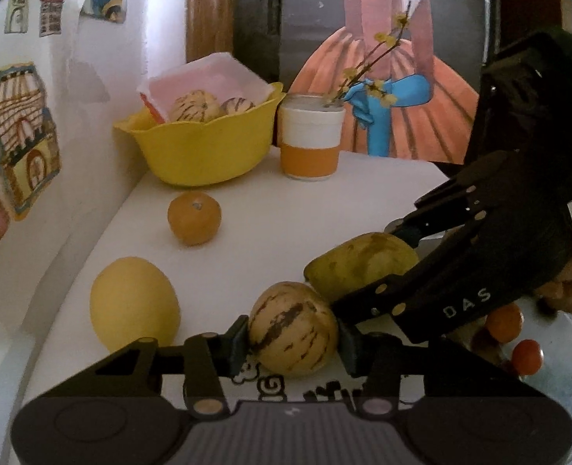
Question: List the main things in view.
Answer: Yellow bowl, round fruit-like objects, white and orange cup, twig, black gripper, table, plate.

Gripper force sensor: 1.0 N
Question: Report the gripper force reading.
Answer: 1.0 N

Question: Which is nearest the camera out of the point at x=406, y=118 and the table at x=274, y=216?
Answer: The table at x=274, y=216.

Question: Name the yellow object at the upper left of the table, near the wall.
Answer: A bowl.

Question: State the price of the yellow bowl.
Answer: Can't tell from a photo.

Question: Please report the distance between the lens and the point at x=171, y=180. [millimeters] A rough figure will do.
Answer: Approximately 320 mm.

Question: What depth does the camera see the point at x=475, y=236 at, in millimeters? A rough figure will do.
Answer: Approximately 100 mm.

